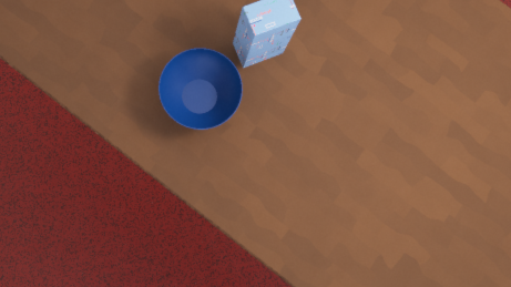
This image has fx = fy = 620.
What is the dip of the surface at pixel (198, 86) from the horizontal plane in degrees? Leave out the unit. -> 0
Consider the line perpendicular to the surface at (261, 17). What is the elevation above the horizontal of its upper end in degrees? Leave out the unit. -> 90
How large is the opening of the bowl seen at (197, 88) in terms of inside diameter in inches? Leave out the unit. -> 4.8
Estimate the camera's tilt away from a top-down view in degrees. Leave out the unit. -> 13
